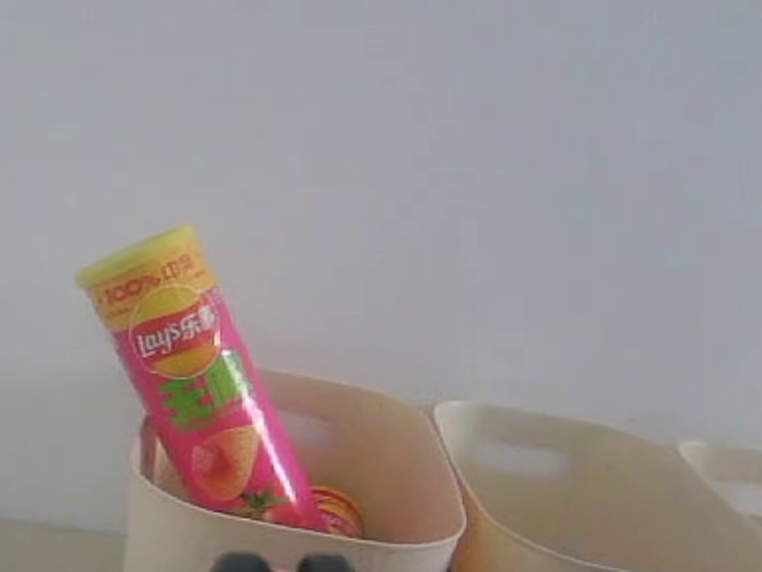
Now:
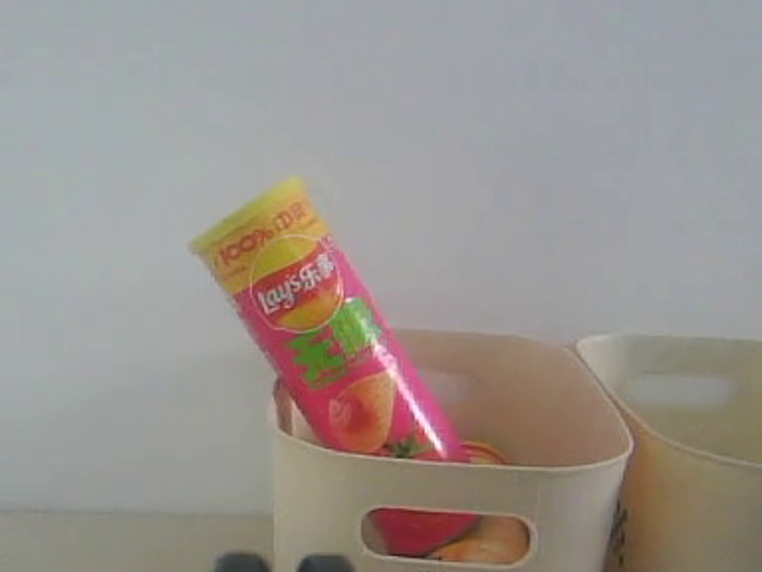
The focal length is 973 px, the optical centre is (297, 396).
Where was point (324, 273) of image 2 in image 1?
[204, 324]
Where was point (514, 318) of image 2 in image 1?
[381, 375]
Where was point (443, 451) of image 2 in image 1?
[296, 506]
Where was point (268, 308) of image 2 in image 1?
[146, 351]
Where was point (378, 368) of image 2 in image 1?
[245, 421]
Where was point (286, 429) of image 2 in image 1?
[149, 474]
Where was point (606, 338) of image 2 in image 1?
[461, 405]
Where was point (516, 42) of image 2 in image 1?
[413, 122]
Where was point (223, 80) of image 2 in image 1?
[129, 111]
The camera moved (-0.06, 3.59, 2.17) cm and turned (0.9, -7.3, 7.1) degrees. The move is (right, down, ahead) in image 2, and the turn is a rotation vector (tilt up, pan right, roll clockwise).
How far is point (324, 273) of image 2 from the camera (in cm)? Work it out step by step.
Match in image 1: (204, 324)
Lens distortion: small
Corrected for the turn = (204, 324) rotated by (-0.9, 7.3, -7.1) degrees = (321, 344)
Disparity in y = 344 − 273 = 71 px
Pixels from centre = 344 − 396 = -52 px
Depth = (focal length × move down − pixels from centre × move ahead) ÷ disparity = (973 × 3.59 − (-52) × 2.17) ÷ 71 = (3493.07 − (-112.84)) ÷ 71 = 3605.91 ÷ 71 = 50.8 cm
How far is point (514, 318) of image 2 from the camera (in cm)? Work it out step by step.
Match in image 1: (381, 375)
Lens distortion: small
Corrected for the turn = (381, 375) rotated by (-0.9, 7.3, -7.1) degrees = (505, 372)
Disparity in y = 372 − 318 = 54 px
Pixels from centre = 372 − 396 = -24 px
Depth = (focal length × move down − pixels from centre × move ahead) ÷ disparity = (973 × 3.59 − (-24) × 2.17) ÷ 54 = (3493.07 − (-52.08)) ÷ 54 = 3545.15 ÷ 54 = 65.7 cm
